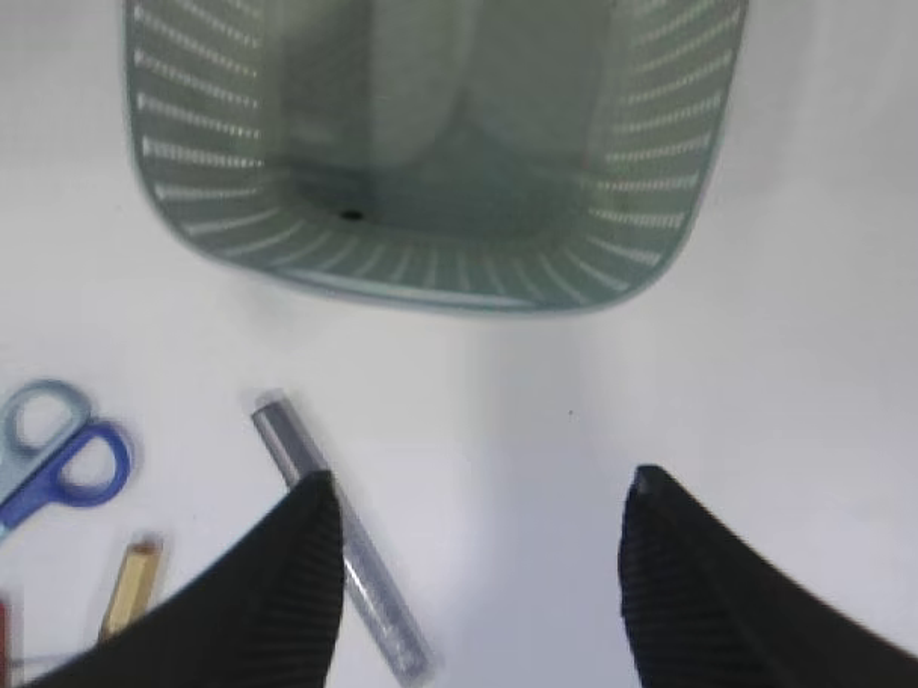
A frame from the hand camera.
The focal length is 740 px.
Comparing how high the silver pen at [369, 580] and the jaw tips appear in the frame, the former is lower.
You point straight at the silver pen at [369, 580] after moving 4.1 centimeters left and 13.4 centimeters down.
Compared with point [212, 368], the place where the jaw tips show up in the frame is lower.
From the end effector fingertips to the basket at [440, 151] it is 18.5 centimeters.
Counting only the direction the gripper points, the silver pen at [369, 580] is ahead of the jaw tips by 12.5 centimeters.
